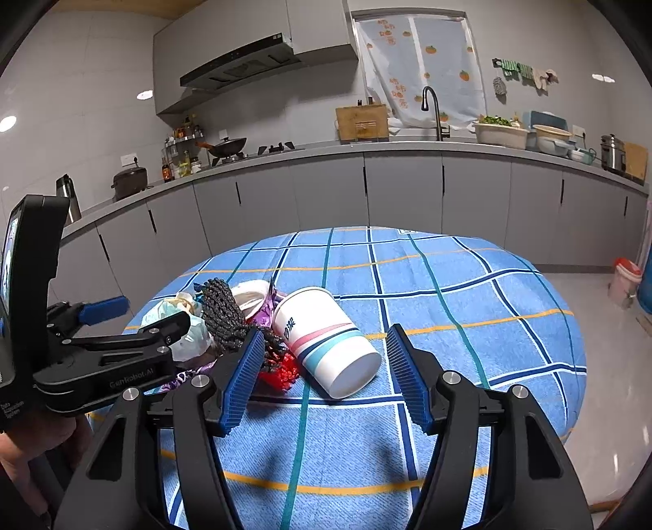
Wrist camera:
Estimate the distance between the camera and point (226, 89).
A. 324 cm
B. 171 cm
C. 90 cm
B. 171 cm
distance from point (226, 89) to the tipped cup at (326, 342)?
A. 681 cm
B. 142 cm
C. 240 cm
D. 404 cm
C. 240 cm
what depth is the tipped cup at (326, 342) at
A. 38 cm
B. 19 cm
B. 19 cm
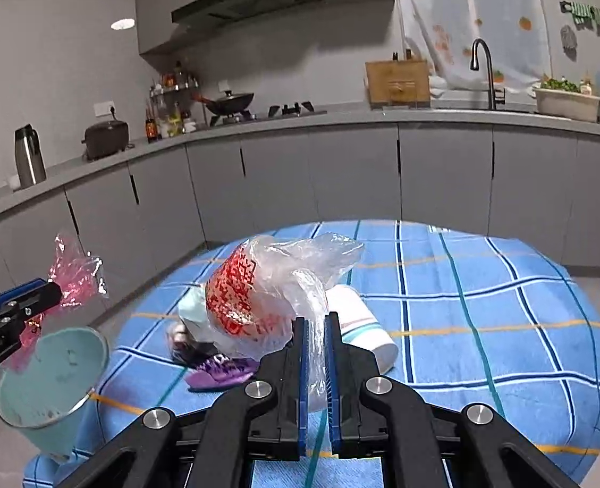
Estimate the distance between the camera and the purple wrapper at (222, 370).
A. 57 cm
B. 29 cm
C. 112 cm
B. 29 cm
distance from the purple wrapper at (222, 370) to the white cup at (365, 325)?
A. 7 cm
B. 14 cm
B. 14 cm
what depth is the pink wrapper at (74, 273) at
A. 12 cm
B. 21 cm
B. 21 cm
